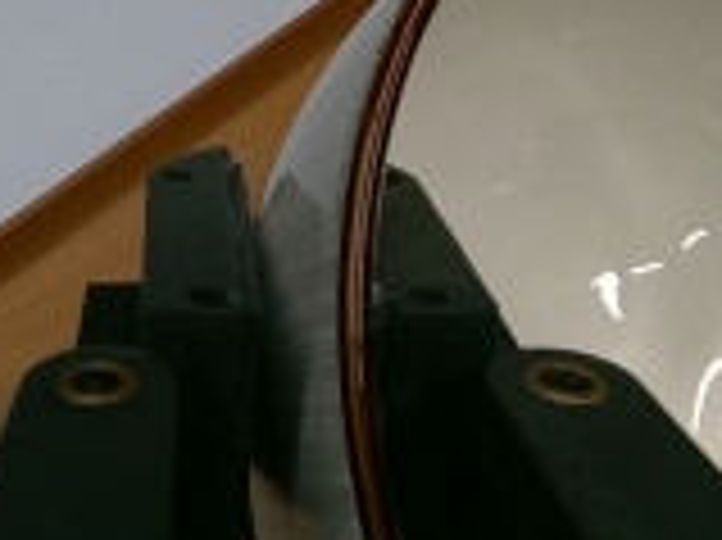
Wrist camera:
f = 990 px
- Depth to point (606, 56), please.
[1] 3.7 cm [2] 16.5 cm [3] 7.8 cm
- 2
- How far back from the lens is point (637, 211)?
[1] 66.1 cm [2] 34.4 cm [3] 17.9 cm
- 3
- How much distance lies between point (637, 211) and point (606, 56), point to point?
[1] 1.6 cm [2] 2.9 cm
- 2
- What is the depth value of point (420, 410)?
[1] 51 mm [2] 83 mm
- 2
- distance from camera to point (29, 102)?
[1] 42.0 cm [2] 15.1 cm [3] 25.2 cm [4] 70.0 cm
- 3
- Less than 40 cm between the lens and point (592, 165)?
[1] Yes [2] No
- 1
